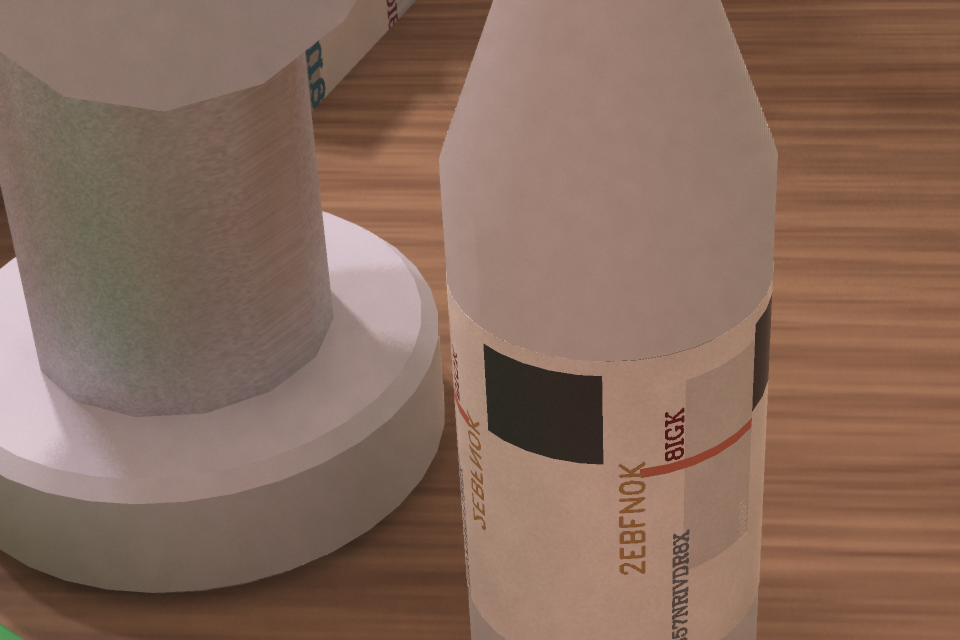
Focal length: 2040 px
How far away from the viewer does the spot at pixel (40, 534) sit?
I'd say 470 mm.
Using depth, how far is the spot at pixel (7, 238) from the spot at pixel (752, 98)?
317 mm
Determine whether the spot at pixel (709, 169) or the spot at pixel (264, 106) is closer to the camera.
Should be the spot at pixel (709, 169).
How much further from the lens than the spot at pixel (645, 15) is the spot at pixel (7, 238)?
The gap is 277 mm.
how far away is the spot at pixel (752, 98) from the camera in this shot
Its depth is about 349 mm.
